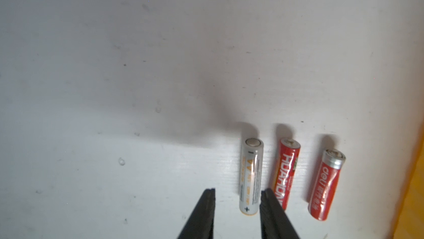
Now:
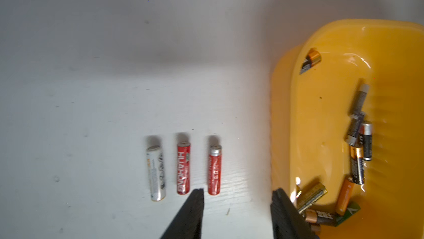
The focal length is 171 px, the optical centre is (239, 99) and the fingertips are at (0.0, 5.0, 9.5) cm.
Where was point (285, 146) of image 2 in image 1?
out of view
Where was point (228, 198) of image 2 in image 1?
[330, 222]
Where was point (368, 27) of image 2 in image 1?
out of view
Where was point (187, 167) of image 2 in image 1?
[291, 177]
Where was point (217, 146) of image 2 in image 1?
[336, 152]
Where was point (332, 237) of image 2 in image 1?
out of view
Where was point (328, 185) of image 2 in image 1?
out of view
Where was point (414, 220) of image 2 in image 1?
out of view
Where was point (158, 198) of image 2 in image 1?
[253, 211]
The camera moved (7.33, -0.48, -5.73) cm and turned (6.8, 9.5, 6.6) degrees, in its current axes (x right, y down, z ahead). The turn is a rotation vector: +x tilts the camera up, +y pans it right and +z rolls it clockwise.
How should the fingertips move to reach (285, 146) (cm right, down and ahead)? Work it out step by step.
Match in image 1: out of view, so can't triangulate
Depth: about 14.4 cm
Right of the camera: about 3.9 cm
Down from the camera: about 3.7 cm
Offset = (right, down, depth) - fingertips = (3.9, 3.7, 14.4) - (0.0, 5.0, 9.5) = (3.9, -1.3, 4.9) cm
Is that point where the fingertips would close? no
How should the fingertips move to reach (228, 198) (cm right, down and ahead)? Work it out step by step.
Match in image 1: (330, 222)
Lens distortion: small
With the camera's turn undone = (330, 222) rotated by (-6.8, -9.5, -6.6) degrees = (317, 234)
Parallax in x = 317 - 228 = 89 px
Pixels from centre = 317 - 239 = 78 px
Depth = (focal length * move right - pixels from centre * move ahead) / parallax = (171 * 7.33 - 78 * (-5.73)) / 89 = (1253.43 - (-446.94)) / 89 = 1700.37 / 89 = 19.1 cm
Right of the camera: about -1.2 cm
Down from the camera: about 10.4 cm
Offset = (right, down, depth) - fingertips = (-1.2, 10.4, 19.1) - (0.0, 5.0, 9.5) = (-1.2, 5.4, 9.6) cm
Is that point where the fingertips would close? no
